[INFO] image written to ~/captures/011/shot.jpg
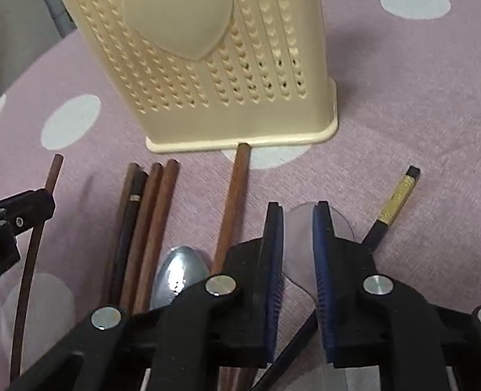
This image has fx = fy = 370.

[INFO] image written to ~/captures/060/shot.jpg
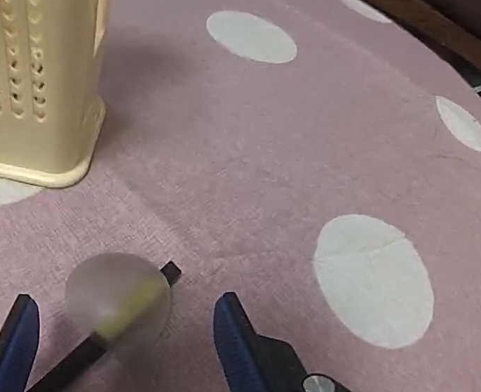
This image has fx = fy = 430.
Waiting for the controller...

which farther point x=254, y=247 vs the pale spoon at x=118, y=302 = point x=254, y=247
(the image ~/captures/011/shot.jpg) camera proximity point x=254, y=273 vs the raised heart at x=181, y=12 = point x=254, y=273
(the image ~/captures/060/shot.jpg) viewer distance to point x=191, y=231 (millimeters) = 180
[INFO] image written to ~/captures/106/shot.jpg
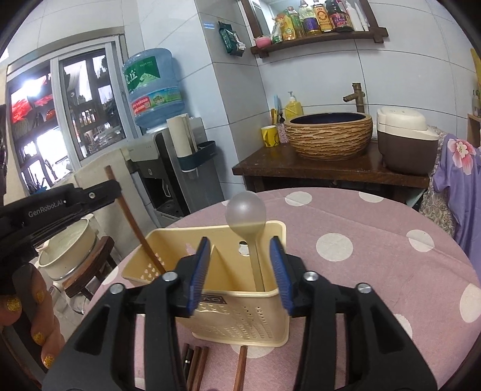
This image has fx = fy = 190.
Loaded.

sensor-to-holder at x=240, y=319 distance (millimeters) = 127
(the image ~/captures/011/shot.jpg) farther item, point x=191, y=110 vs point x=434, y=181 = point x=191, y=110
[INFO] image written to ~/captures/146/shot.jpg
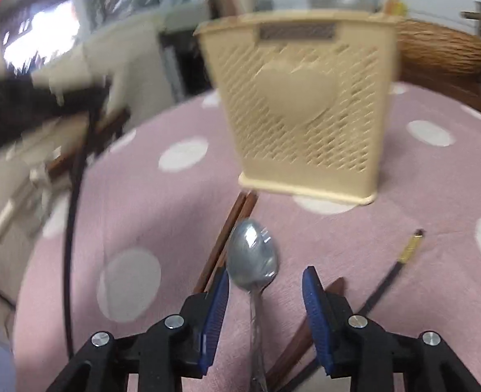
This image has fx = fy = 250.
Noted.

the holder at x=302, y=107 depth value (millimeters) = 171
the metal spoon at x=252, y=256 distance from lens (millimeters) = 168
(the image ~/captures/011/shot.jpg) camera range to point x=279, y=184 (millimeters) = 215
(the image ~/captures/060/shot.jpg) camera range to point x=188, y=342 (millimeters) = 148
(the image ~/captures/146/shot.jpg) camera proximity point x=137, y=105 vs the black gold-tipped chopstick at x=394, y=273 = black gold-tipped chopstick at x=394, y=273
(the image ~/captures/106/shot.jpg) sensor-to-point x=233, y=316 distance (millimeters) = 125
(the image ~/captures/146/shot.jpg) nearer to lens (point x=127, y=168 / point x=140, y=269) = point x=140, y=269
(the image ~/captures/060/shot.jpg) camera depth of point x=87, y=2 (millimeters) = 117
